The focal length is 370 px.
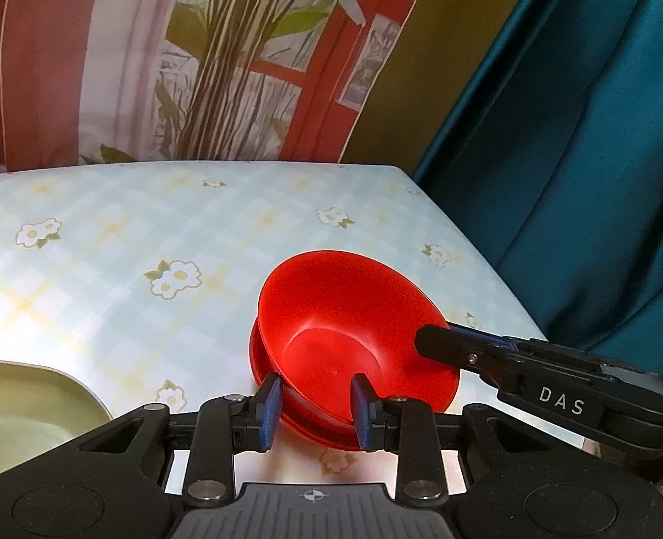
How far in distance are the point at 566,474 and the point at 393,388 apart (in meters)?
0.158

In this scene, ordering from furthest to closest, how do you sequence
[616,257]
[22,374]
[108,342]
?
[616,257]
[108,342]
[22,374]

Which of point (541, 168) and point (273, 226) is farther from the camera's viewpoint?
point (541, 168)

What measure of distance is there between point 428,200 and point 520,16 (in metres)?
0.425

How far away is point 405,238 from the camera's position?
447mm

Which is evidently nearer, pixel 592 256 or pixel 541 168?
pixel 592 256

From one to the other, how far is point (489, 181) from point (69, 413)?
57.3 cm

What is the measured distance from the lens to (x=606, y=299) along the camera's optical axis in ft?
1.221

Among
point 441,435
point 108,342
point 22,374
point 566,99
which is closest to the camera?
point 441,435

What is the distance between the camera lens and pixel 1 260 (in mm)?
208

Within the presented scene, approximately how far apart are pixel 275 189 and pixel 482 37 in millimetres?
502

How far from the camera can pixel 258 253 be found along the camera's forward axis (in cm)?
33.1

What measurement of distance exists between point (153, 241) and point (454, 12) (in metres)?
0.560

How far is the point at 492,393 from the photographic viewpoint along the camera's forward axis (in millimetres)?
313

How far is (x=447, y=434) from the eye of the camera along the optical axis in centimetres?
9.0

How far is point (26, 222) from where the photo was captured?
0.244 m

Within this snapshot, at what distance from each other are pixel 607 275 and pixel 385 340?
1.141ft

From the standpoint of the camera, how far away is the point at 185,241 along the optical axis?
0.307 metres

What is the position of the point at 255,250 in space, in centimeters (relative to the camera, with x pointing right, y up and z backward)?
(-7.0, 1.7, -33.2)

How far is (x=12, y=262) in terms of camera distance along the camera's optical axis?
0.213 m

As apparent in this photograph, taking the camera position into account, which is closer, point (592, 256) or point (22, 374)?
point (22, 374)

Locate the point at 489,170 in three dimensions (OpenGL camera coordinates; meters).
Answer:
(0.246, 0.155, -0.519)

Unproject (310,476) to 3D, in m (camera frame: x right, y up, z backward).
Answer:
(-0.012, -0.132, -0.207)
